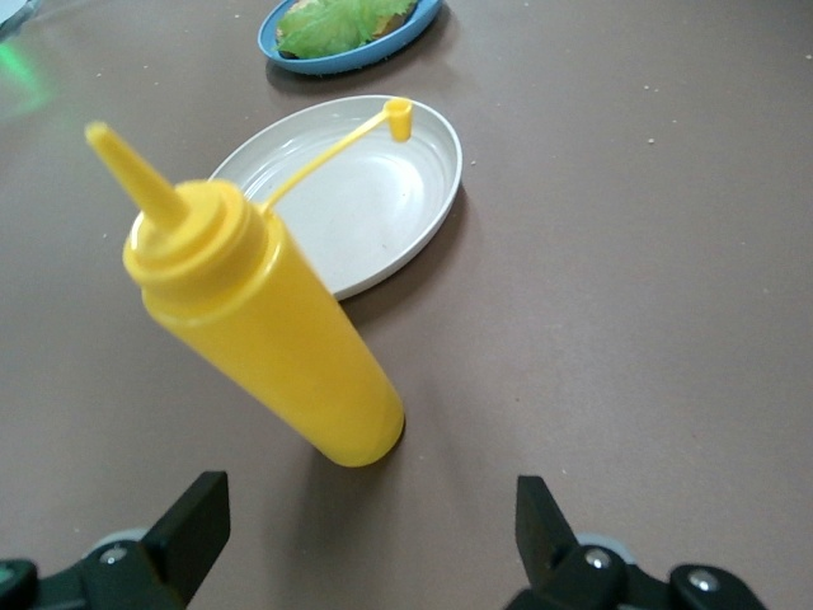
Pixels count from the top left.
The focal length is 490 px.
the way the yellow bottle has to move sideways to be horizontally centred in the shot: right.
The way the yellow bottle must go, vertically in the frame, to land at the lettuce is up.
the depth move for the lettuce to reach the yellow bottle, relative to the camera, is closer
To align with the gripper, the lettuce must be shifted in the image frame to the right.
